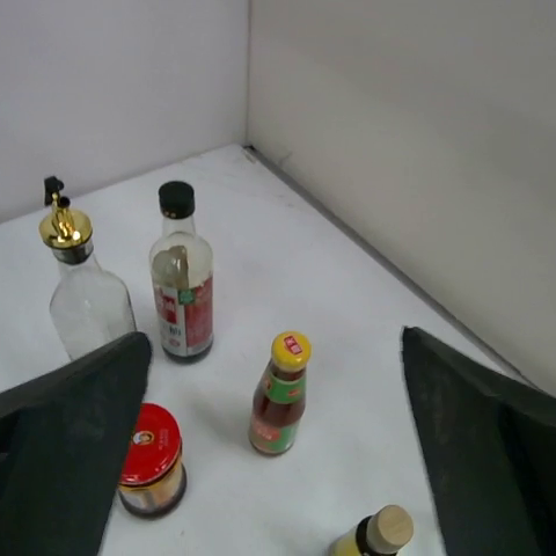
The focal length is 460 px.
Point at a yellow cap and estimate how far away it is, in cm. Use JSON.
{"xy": [292, 348], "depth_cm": 37.5}
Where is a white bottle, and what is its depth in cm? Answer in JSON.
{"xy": [181, 257], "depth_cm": 43.7}
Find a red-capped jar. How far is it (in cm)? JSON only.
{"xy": [153, 481], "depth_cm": 35.4}
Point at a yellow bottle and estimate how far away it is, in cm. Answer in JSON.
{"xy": [382, 533], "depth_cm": 32.8}
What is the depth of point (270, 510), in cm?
46.5
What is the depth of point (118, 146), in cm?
72.4
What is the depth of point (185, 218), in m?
0.403
